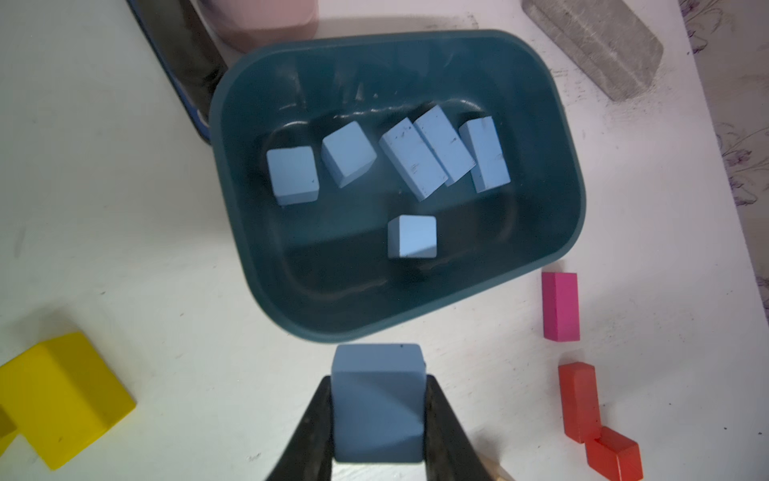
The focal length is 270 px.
Q1. the dark teal tub, width
Give it in centimeters.
A1. 16.6 centimeters

Q2. Tell me how far into the scene the blue building block sits, measured from the camera. Give it in centimeters.
A2. 8.4 centimeters

Q3. distance from the dark teal tub at (554, 174) to the blue building block at (378, 411) (centimeters)?
A3. 22.6 centimeters

Q4. Give me the depth of the dark teal tub. Give it in centimeters.
A4. 22.6 centimeters

